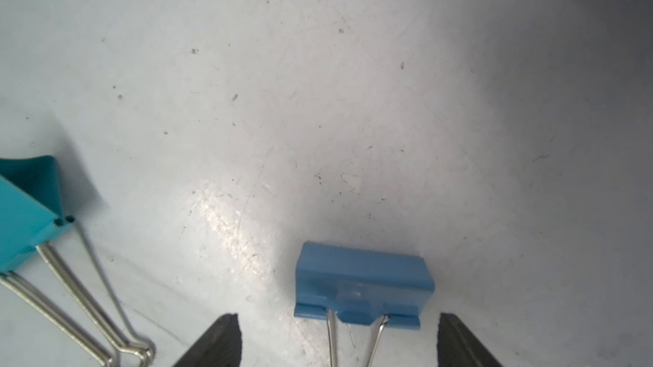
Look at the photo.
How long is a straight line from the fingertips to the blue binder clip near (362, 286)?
1.6 centimetres
